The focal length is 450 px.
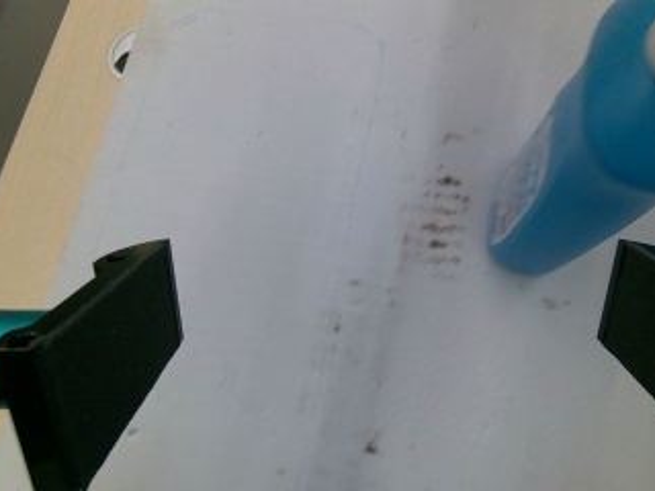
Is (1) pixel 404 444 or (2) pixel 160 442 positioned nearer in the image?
(1) pixel 404 444

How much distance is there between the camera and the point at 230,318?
30.2 centimetres

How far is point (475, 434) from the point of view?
26.4cm

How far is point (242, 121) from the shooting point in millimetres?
336

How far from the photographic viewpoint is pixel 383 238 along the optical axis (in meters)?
0.30

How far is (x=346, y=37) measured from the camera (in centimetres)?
34.1

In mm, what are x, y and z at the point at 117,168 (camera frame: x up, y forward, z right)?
(58, 341, -157)

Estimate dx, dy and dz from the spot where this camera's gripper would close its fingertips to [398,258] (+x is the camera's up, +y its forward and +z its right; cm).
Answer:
(-0.2, 18.3, 3.2)

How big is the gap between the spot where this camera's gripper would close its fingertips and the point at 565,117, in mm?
105

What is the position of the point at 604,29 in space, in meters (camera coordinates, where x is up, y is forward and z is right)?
(0.072, 0.143, 0.093)

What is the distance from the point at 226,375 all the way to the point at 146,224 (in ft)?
0.41

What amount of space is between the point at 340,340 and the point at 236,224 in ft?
0.36

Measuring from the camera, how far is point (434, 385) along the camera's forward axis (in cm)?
27.4

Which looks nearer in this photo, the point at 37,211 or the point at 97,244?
the point at 97,244

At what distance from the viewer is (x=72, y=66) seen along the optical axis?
1.298 feet

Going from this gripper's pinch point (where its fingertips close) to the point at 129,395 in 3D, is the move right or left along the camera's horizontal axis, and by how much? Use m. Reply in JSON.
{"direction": "left", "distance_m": 0.051}

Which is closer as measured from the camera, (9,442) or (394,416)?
(394,416)

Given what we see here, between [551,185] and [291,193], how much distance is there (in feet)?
0.60

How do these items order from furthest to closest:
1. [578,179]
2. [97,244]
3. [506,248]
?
1. [97,244]
2. [506,248]
3. [578,179]

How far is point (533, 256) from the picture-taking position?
0.23 m

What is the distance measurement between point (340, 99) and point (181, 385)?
22.9cm

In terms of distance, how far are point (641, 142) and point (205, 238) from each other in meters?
0.26

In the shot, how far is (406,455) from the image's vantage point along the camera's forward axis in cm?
26.7

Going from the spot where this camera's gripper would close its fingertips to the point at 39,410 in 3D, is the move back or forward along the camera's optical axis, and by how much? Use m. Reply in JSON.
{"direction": "back", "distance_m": 0.051}

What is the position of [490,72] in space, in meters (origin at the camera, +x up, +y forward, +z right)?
(0.126, 0.318, 0.119)

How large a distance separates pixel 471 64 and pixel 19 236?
0.38 metres

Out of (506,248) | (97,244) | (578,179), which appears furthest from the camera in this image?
(97,244)
